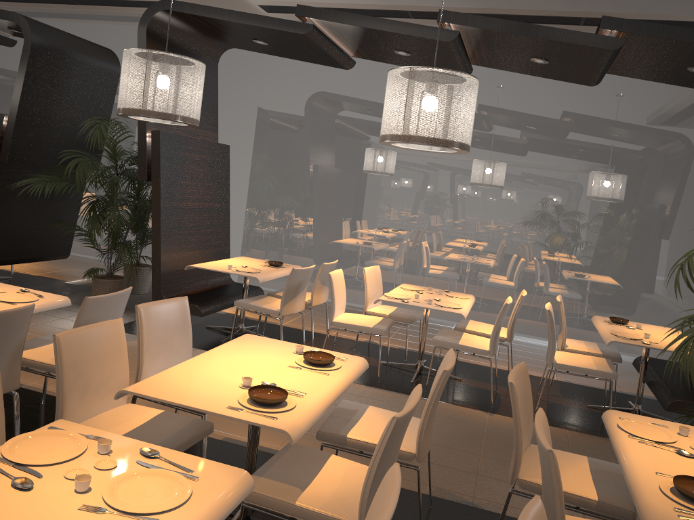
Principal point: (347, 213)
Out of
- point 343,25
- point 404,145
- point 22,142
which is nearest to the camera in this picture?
point 404,145

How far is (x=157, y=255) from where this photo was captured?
18.6 feet

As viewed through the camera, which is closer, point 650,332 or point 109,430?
point 109,430

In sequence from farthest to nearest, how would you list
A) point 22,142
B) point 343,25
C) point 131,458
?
point 22,142 → point 343,25 → point 131,458

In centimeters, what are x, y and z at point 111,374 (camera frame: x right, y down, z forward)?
(-112, 77, 286)

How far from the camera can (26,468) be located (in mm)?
1742

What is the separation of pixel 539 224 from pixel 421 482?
4.73 m

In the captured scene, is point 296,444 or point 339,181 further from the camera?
point 339,181

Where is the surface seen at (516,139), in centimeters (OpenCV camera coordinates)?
(215, -94, 761)

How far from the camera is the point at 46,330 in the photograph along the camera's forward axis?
18.2 ft

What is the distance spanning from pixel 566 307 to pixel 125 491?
669cm

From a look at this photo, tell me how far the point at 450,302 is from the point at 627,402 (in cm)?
190

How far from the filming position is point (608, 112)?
7309mm

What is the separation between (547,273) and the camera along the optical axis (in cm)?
752

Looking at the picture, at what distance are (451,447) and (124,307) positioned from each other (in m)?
2.34

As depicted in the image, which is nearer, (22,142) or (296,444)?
(296,444)

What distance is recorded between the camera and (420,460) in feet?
9.19

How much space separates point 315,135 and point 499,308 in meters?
3.40

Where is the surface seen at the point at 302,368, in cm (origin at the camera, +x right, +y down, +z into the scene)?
(-22, 78, 299)

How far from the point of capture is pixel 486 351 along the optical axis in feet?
16.3

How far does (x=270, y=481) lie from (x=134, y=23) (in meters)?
8.44

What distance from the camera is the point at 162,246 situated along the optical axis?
569 cm

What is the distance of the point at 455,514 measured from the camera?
10.4 feet
